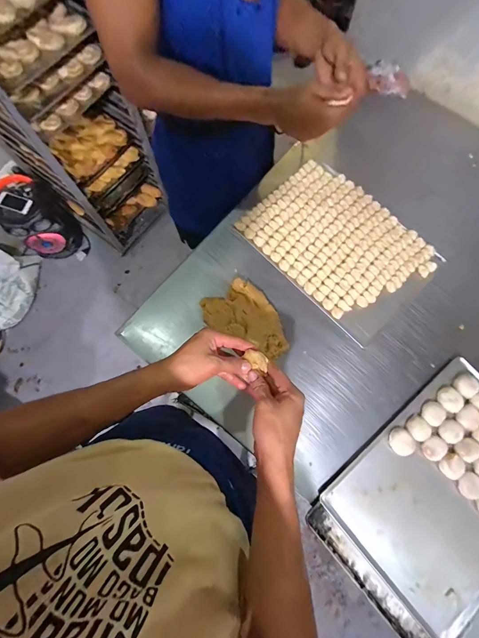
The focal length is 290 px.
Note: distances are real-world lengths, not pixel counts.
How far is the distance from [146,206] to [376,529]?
1.778 m

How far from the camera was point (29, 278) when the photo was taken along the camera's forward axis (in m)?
1.705

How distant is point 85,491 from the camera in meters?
0.289

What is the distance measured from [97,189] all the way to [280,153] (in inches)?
37.54

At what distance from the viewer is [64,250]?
1.758 metres

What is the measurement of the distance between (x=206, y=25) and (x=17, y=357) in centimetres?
179.7

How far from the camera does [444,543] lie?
58.2cm

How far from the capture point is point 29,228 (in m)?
1.467

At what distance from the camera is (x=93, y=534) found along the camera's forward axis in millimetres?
253

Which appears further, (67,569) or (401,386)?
(401,386)

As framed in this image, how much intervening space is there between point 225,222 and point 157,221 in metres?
1.186

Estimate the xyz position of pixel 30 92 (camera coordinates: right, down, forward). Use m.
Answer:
(-0.657, -0.714, 0.949)

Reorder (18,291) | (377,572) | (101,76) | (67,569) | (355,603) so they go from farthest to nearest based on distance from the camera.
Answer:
(18,291), (355,603), (101,76), (377,572), (67,569)

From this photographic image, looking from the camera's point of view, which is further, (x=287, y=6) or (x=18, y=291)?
(x=18, y=291)

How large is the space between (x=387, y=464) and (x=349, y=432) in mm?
96

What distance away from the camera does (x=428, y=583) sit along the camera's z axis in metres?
0.572

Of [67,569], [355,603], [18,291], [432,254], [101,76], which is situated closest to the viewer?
[67,569]

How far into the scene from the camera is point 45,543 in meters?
0.221

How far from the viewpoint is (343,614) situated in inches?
50.70

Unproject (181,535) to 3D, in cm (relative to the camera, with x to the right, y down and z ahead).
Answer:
(-6.4, 24.2, 32.7)

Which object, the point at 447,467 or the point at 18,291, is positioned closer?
the point at 447,467

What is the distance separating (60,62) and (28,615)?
1328mm

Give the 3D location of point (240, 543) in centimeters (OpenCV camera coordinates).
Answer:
(0.2, 30.9, 40.0)
